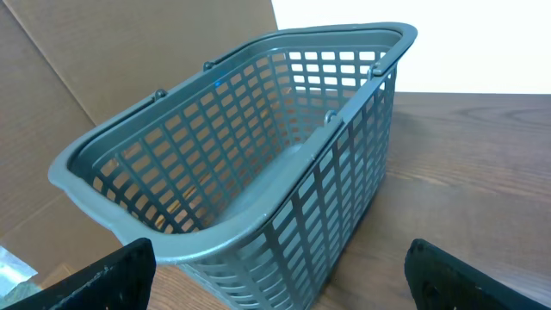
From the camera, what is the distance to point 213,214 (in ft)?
1.74

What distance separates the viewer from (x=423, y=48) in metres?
0.69

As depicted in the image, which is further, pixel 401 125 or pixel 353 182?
pixel 401 125

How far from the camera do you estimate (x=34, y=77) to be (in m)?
0.40

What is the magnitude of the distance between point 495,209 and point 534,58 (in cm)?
40.1

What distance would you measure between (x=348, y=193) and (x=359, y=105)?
12.8cm

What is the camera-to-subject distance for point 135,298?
0.09 metres

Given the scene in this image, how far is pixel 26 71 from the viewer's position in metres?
0.40

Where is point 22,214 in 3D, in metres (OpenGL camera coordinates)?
(-0.388, -0.091, -0.423)

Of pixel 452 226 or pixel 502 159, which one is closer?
pixel 452 226

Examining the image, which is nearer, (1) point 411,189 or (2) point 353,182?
(2) point 353,182

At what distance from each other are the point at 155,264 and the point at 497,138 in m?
0.66

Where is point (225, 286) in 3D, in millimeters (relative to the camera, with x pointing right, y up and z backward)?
(-45, -116, -247)

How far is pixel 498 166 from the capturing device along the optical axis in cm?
49.6

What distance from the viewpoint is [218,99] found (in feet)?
1.63

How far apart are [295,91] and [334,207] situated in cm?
33.5

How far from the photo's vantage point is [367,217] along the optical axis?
47.9 cm
